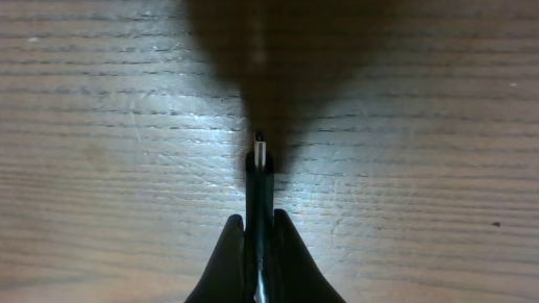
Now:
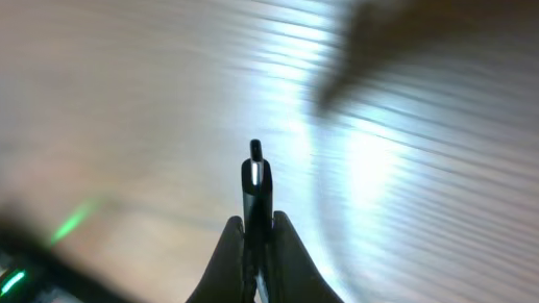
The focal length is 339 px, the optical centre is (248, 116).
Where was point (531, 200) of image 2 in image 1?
[367, 152]
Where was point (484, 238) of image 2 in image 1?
[345, 203]
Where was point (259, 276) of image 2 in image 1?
on the gripper
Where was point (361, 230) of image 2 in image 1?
hidden
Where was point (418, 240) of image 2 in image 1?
hidden
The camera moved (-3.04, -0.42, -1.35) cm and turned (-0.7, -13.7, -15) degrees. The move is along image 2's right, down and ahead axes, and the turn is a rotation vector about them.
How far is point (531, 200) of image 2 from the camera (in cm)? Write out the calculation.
Same point in image 1: (367, 152)
Lens distortion: small
With the camera's turn undone = (367, 152) rotated by (0.7, 13.7, 15) degrees = (452, 196)
Disparity in x = 452 - 531 = -79 px
Pixels from centre = 452 - 248 = 204 px
Depth = (focal length * move right - pixels from centre * move ahead) / disparity = (339 * (-3.04) - 204 * (-1.35)) / (-79) = (-1030.56 - (-275.4)) / (-79) = -755.16 / (-79) = 9.6 cm
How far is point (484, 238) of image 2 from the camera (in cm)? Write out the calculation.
Same point in image 1: (345, 203)
Lens distortion: small
With the camera's turn undone = (345, 203) rotated by (0.7, 13.7, 15) degrees = (410, 242)
Disparity in x = 410 - 484 = -74 px
Pixels from centre = 410 - 248 = 162 px
Depth = (focal length * move right - pixels from centre * move ahead) / disparity = (339 * (-3.04) - 162 * (-1.35)) / (-74) = (-1030.56 - (-218.7)) / (-74) = -811.86 / (-74) = 11.0 cm
